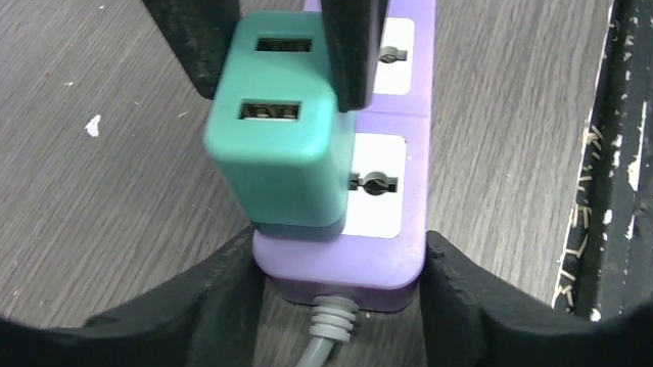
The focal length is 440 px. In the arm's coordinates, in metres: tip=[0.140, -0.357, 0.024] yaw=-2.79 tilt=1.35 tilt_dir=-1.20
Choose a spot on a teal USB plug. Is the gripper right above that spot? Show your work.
Teal USB plug: at (279, 131)
Spot straight below the gripper: (340, 241)
Offset right in the picture ≈ -0.008 m
Offset up in the picture ≈ -0.004 m
Picture right, in the arm's axes = (cos(yaw), sin(yaw)) = (cos(-2.79), sin(-2.79)) = (-0.939, -0.344)
Picture up, in the arm's axes = (-sin(yaw), cos(yaw)) = (0.344, -0.939)
Move = offset right * picture right + offset up * picture up = -0.008 * (-0.939, -0.344) + (-0.004) * (0.344, -0.939) = (0.006, 0.007) m
New position = tip + move = (0.140, -0.357) + (0.006, 0.007) = (0.146, -0.350) m
Length of the move = sqrt(0.006^2 + 0.007^2) = 0.009 m
Lined up (within 0.02 m)? 0.009 < 0.02, so yes
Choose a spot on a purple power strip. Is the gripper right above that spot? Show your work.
Purple power strip: at (361, 267)
Spot straight below the gripper: (340, 241)
Offset right in the picture ≈ 0.007 m
Offset up in the picture ≈ -0.018 m
Picture right, in the arm's axes = (cos(yaw), sin(yaw)) = (cos(-2.79), sin(-2.79)) = (-0.939, -0.344)
Picture up, in the arm's axes = (-sin(yaw), cos(yaw)) = (0.344, -0.939)
Move = offset right * picture right + offset up * picture up = 0.007 * (-0.939, -0.344) + (-0.018) * (0.344, -0.939) = (-0.013, 0.014) m
New position = tip + move = (0.140, -0.357) + (-0.013, 0.014) = (0.127, -0.343) m
Length of the move = sqrt((-0.013)^2 + 0.014^2) = 0.019 m
Lined up (within 0.02 m)? 0.019 < 0.02, so yes
